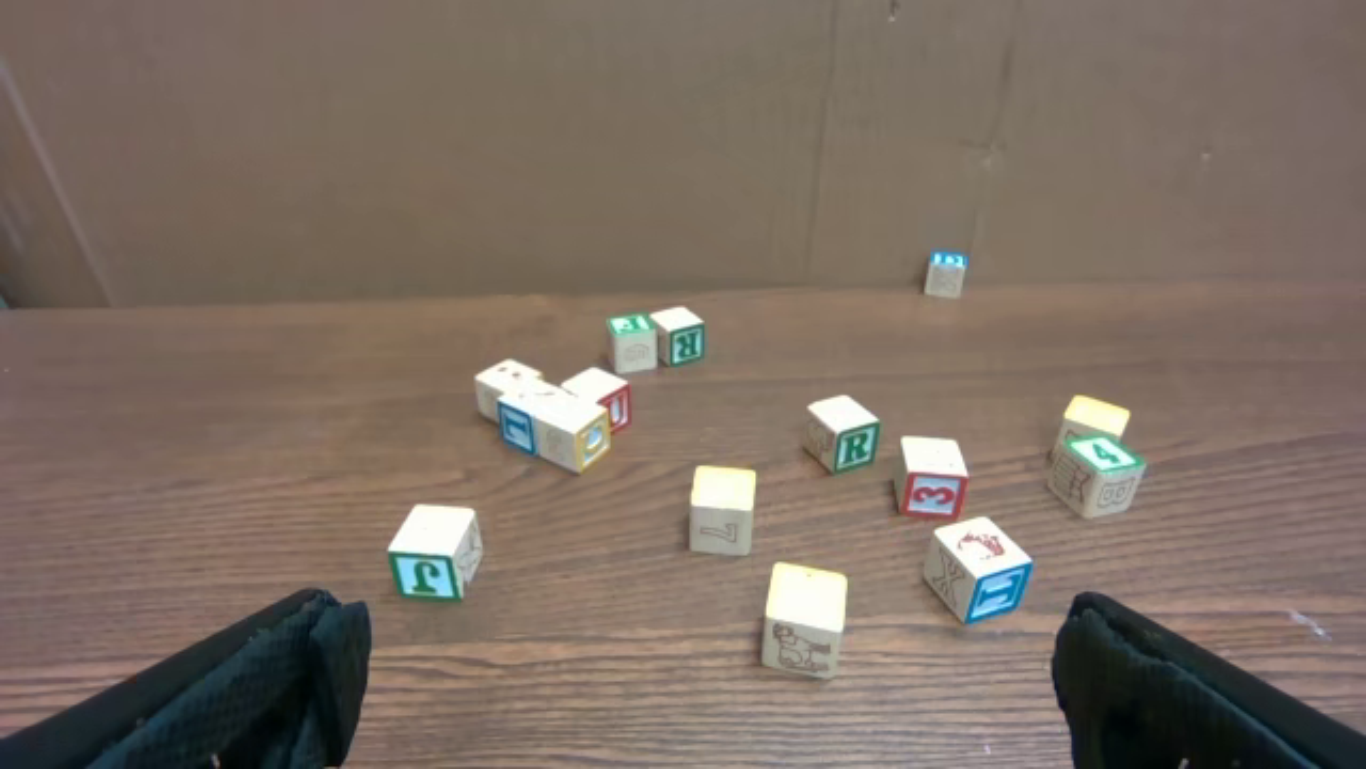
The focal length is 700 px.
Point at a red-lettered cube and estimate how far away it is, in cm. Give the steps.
Location: (594, 385)
Edge pixels: (582, 372), (631, 417)
Apparent size = √((631 − 582)² + (417 − 372)²) = 67 px
True size ≈ 4.1 cm
Depth = focal length × true size ÷ apparent size = 700 × 4.1 ÷ 67 = 42.8 cm
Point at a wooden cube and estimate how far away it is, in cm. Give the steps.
Location: (438, 543)
Edge pixels: (389, 552), (481, 552)
Apparent size = 481 − 389 = 92 px
True size ≈ 4.1 cm
Depth = focal length × true size ÷ apparent size = 700 × 4.1 ÷ 92 = 31.2 cm
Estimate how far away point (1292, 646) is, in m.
0.292
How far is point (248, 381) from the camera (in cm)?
48.6
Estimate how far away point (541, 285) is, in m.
0.635
